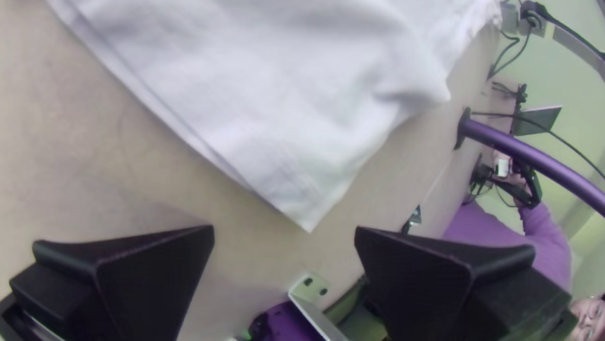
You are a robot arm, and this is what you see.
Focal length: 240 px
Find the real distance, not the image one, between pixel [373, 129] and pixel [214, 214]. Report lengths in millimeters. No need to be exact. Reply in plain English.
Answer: Roughly 94 mm.
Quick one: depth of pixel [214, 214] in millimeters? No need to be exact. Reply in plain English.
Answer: I'd estimate 108 mm.
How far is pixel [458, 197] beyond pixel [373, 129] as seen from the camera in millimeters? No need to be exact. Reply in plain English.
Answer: Something like 382 mm.
